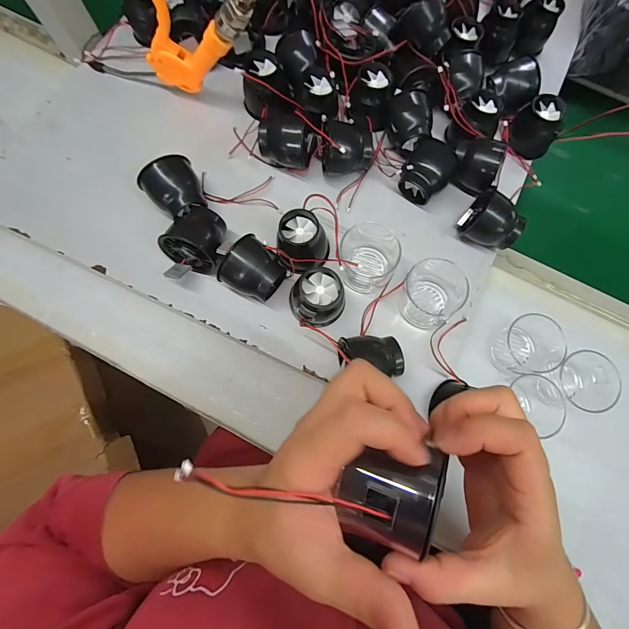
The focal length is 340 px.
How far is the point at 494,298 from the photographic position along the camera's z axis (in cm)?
39.0

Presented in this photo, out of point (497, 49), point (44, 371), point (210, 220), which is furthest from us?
point (44, 371)

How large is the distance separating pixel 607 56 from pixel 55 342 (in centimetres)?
92.5

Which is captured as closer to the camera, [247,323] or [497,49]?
[247,323]

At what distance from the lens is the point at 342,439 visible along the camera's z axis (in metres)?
0.160

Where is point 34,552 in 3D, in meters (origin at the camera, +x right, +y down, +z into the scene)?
(-0.189, 0.163, 0.255)

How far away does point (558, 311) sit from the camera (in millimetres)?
374

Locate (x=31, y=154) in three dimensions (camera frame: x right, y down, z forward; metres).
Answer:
(-0.331, -0.190, 0.443)

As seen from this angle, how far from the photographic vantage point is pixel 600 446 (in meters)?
0.335

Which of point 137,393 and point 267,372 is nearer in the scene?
point 267,372

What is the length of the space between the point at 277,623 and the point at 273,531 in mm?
78

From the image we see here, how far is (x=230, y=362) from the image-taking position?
0.387 meters

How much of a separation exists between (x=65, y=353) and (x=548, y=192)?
1258 millimetres

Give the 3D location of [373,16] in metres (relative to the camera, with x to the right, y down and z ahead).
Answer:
(0.072, -0.353, 0.402)

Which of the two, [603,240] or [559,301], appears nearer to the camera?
[559,301]

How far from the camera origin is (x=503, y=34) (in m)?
0.407

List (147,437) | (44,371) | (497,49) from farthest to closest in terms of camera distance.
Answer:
(147,437), (44,371), (497,49)

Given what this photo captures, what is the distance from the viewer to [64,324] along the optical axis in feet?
1.333

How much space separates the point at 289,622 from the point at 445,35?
55.4 centimetres

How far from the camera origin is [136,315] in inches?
15.86

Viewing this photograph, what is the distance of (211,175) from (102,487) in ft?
1.081

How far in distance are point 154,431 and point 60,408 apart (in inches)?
8.18

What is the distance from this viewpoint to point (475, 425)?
171mm
